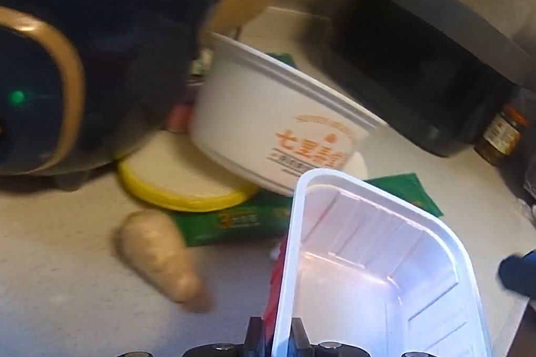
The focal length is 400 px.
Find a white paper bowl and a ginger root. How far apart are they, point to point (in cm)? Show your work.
White paper bowl: pixel (270, 131), depth ~ 23.4 cm
Ginger root: pixel (159, 253), depth ~ 20.8 cm
Difference in the image plane ~ 9.4 cm
Depth difference = 23.4 - 20.8 = 2.6 cm
Distance = sqrt(difference in the image plane**2 + depth difference**2) = sqrt(9.4**2 + 2.6**2) = 9.8 cm
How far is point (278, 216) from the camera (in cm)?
28.5
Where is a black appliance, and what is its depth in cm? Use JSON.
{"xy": [423, 57], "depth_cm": 50.9}
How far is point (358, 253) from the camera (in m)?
0.230
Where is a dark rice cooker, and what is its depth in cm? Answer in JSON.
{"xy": [48, 57], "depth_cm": 14.8}
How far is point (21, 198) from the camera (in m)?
0.224
